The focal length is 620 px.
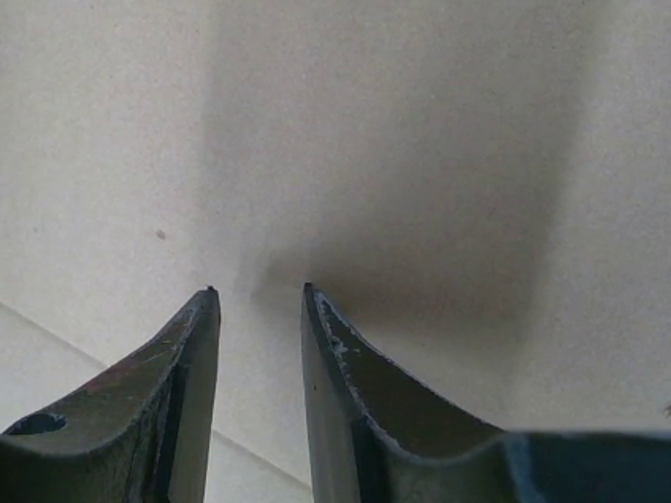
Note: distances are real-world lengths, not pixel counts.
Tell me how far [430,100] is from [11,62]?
0.401 ft

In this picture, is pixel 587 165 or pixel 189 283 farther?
pixel 189 283

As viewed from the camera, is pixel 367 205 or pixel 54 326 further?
pixel 54 326

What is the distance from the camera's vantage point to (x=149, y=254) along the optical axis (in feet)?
0.547

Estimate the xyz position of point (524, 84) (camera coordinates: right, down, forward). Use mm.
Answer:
(37, -33, 125)

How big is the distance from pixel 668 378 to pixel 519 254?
0.120 feet

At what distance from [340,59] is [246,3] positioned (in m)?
0.027

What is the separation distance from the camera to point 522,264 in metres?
0.133

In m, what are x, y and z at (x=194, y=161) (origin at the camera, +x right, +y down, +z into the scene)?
(-0.036, -0.023, 0.155)

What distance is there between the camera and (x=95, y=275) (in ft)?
0.576

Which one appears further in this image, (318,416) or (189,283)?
(189,283)

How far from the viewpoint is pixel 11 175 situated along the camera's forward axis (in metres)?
0.179

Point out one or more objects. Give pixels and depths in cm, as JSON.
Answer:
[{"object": "bare panel", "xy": [245, 70], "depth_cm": 14.5}]

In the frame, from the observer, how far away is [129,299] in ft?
0.567

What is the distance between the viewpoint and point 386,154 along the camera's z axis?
13.8cm

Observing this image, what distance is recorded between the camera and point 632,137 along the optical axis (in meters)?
0.121

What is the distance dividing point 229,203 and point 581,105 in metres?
0.082

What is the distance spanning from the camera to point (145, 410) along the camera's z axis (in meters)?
0.077
